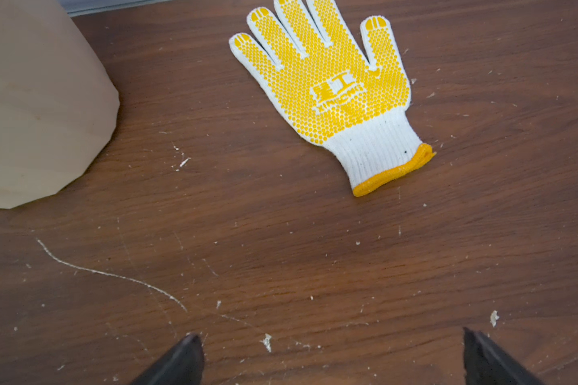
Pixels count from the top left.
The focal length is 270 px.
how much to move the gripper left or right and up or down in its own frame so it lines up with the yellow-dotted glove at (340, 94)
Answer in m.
It's 0.013 m right and 0.055 m up.
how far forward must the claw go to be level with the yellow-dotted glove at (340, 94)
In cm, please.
Approx. 19.8 cm.
